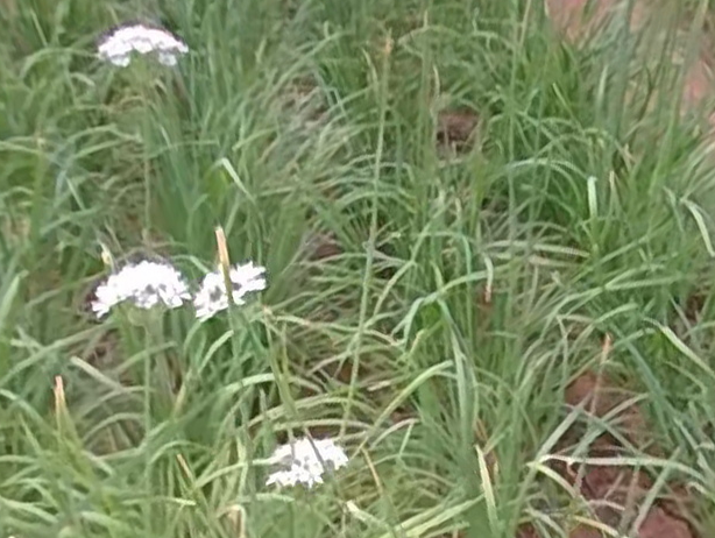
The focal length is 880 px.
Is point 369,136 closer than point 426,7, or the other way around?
point 369,136

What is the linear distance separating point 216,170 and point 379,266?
0.590 ft

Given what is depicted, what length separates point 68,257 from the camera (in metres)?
0.75

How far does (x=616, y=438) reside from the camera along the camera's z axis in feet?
2.40

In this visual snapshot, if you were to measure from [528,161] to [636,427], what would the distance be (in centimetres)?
31.2

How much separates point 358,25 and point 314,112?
477mm

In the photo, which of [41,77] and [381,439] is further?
[41,77]

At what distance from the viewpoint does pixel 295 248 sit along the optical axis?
0.82 meters

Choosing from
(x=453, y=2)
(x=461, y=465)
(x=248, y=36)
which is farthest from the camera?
(x=453, y=2)

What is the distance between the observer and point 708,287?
0.77 m

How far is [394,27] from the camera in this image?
1.34 metres

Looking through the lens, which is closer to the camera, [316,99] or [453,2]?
[316,99]

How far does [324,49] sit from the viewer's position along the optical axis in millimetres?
1155

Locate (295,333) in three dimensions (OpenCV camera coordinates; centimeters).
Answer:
(-5.6, 5.8, 78.4)

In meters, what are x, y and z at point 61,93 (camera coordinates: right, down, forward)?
(-0.310, -0.183, 0.930)

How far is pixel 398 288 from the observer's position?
0.73 m

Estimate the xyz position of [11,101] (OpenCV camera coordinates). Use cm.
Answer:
(-38.8, -18.7, 99.9)

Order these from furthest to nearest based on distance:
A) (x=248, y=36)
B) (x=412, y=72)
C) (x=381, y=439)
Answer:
(x=412, y=72), (x=248, y=36), (x=381, y=439)

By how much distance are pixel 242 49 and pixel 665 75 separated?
0.49 metres

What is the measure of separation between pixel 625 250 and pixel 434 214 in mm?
176

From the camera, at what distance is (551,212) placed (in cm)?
101.0

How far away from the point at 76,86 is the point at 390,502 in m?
0.55

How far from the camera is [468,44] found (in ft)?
3.89
